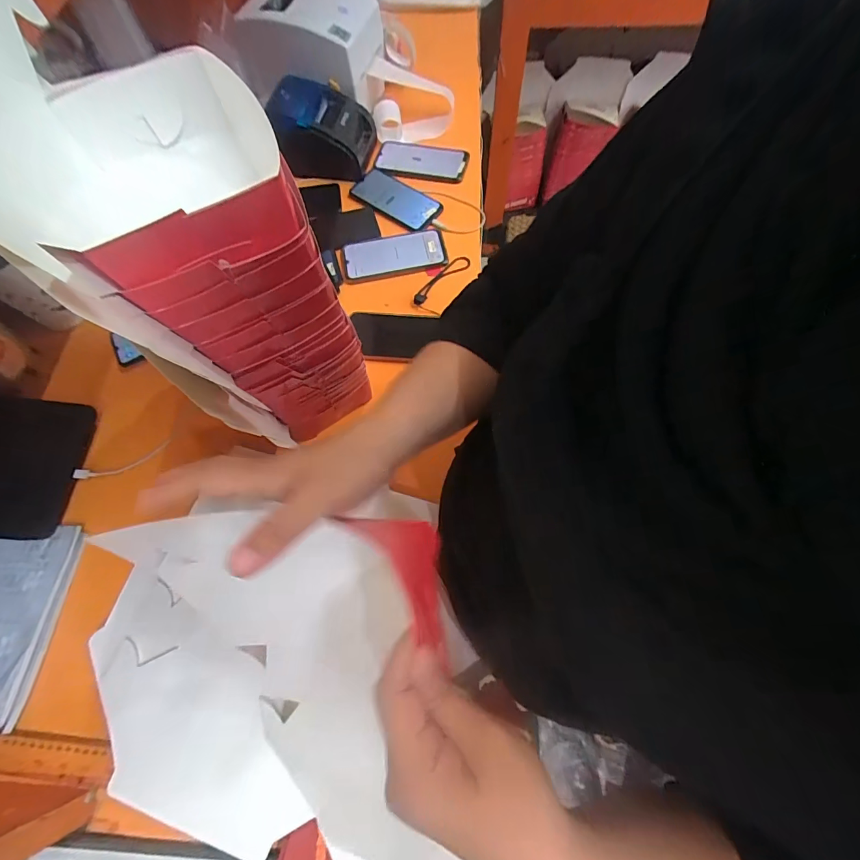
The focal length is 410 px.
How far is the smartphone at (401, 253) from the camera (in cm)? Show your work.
Edge pixels: (342, 265), (444, 246)
True size parallel to the image plane ≈ 17.5 cm
Apparent size = √((444 - 342)² + (265 - 246)²) = 104 px
Depth = focal length × true size / apparent size = 410 × 17.5 / 104 = 69.0 cm
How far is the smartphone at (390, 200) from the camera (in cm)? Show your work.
Edge pixels: (359, 181), (433, 221)
True size parallel to the image plane ≈ 15.2 cm
Apparent size = √((433 - 359)² + (221 - 181)²) = 84 px
Depth = focal length × true size / apparent size = 410 × 15.2 / 84 = 74.2 cm
